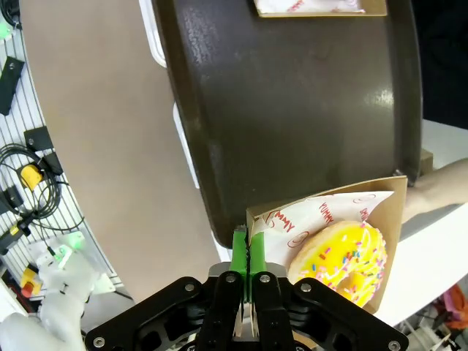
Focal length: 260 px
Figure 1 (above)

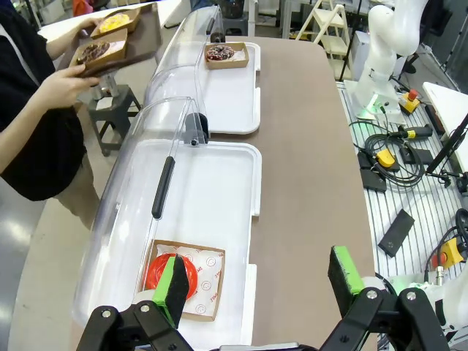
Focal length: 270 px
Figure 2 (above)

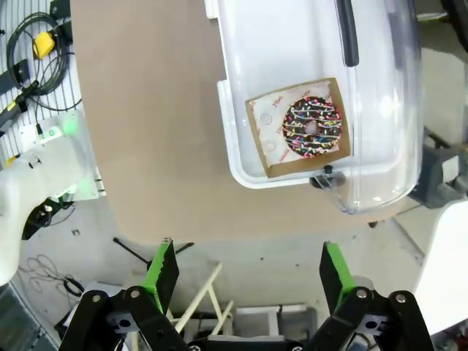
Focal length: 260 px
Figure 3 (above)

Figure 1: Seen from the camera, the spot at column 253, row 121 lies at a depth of 32 centimetres.
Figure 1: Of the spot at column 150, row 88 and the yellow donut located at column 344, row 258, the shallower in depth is the yellow donut located at column 344, row 258.
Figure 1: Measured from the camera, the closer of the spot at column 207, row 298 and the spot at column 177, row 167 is the spot at column 207, row 298.
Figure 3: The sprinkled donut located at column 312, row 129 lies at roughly 38 centimetres from the camera.
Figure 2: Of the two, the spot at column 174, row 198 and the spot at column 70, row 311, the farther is the spot at column 70, row 311.
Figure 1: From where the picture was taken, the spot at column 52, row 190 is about 59 centimetres away.
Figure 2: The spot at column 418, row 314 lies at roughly 7 centimetres from the camera.
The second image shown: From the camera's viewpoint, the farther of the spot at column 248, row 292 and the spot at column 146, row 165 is the spot at column 146, row 165.
